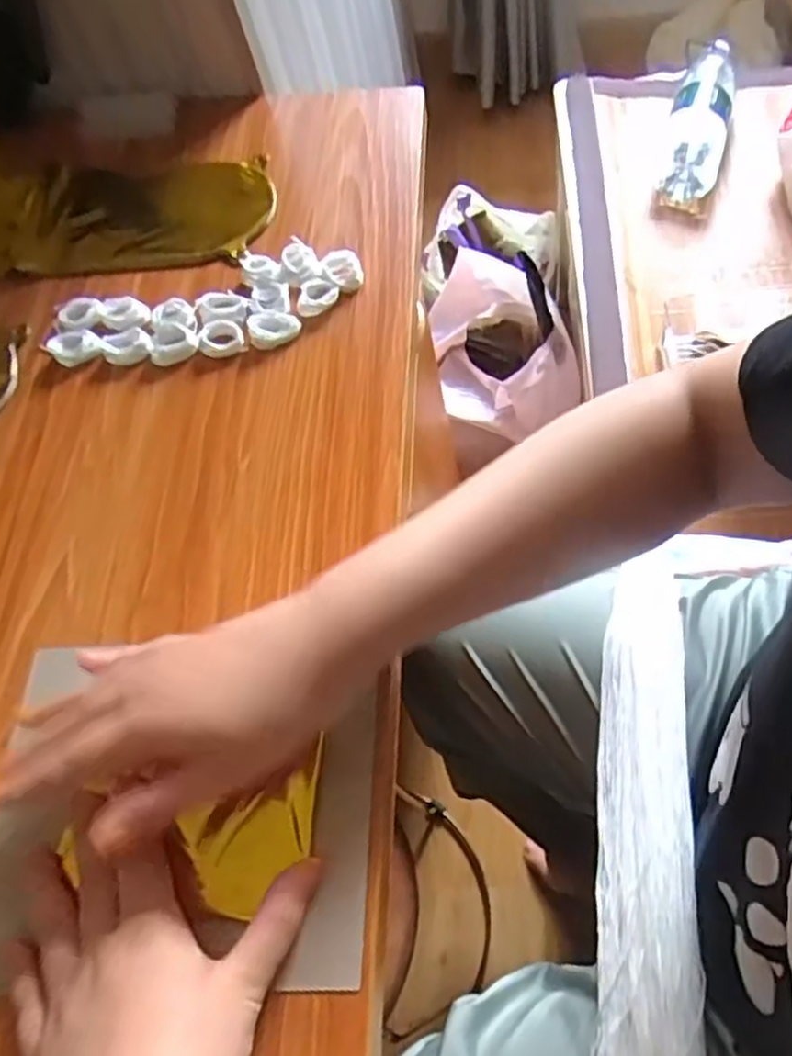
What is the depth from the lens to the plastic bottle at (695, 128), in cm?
105.3
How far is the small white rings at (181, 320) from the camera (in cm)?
51.6
